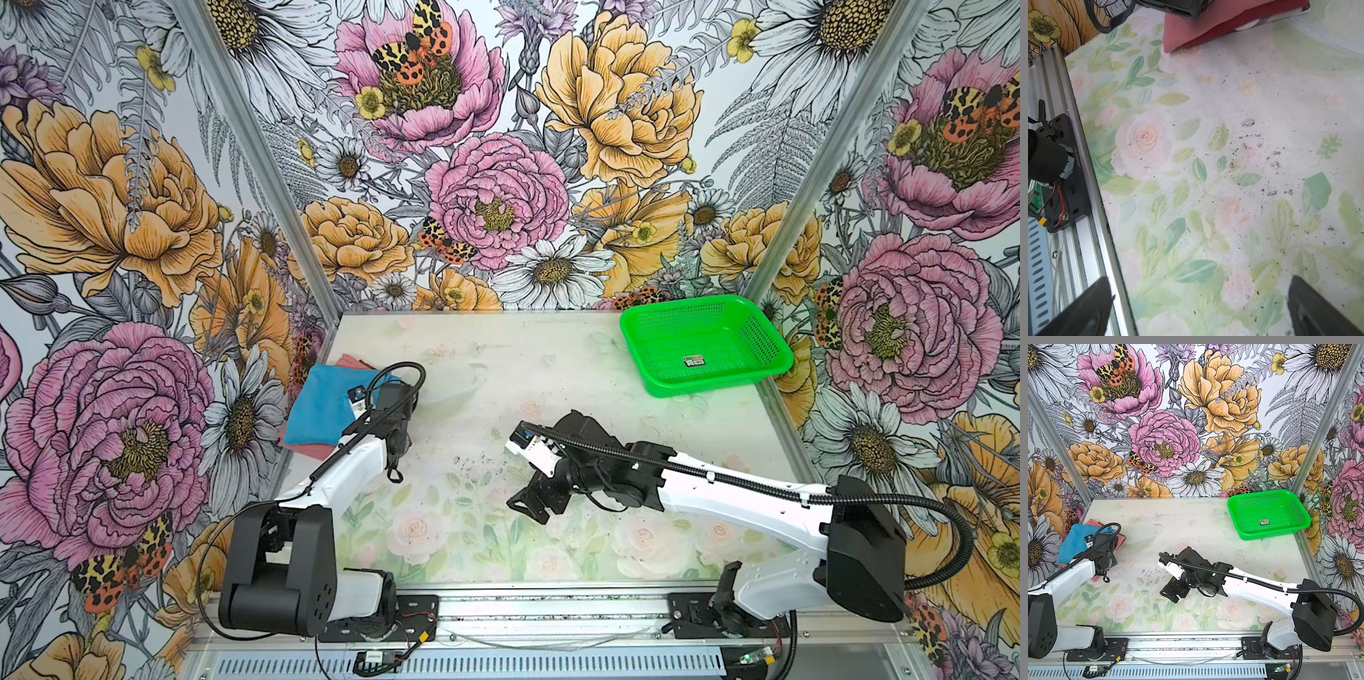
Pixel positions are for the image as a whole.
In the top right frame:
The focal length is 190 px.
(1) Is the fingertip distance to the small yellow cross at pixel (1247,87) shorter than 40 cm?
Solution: Yes
